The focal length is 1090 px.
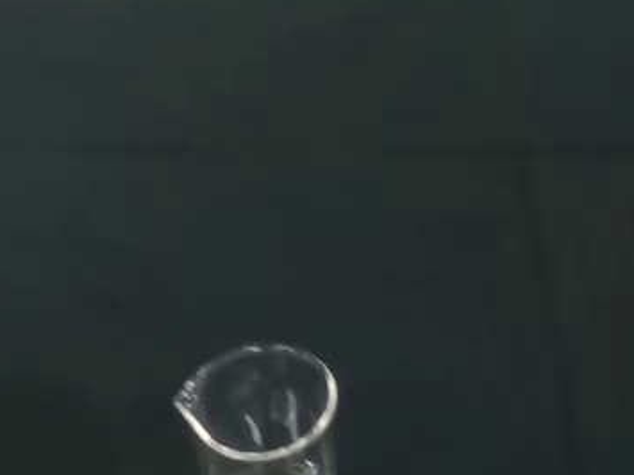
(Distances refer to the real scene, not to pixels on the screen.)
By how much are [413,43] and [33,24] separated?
317 mm

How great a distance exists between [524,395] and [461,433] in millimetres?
45

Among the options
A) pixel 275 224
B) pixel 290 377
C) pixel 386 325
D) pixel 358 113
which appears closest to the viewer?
pixel 290 377

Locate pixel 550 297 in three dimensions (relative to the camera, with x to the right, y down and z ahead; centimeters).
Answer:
(14.6, 3.8, 67.5)

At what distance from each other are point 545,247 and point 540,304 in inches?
2.04

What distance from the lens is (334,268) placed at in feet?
2.298

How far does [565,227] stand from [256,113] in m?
0.250

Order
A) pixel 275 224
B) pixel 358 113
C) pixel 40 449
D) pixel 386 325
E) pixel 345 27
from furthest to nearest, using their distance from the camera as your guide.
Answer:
pixel 345 27 → pixel 358 113 → pixel 275 224 → pixel 386 325 → pixel 40 449

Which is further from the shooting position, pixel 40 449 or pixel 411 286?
pixel 411 286

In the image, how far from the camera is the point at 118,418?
62.0 centimetres

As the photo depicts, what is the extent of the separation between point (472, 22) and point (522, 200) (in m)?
0.228

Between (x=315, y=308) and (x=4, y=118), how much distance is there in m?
0.305

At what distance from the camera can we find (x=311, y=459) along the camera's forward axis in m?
0.502

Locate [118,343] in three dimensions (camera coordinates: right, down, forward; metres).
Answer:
(-0.117, 0.063, 0.661)

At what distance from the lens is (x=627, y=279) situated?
68.4cm

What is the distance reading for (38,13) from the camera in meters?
0.933

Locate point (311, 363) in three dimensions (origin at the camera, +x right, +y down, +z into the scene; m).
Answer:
(-0.002, 0.060, 0.521)

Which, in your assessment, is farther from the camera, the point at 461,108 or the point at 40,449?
the point at 461,108

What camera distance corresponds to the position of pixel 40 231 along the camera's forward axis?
735mm

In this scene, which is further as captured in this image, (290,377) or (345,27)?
(345,27)

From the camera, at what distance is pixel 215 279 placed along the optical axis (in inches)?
27.41

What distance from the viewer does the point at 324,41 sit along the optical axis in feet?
2.926

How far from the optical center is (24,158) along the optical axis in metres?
0.791
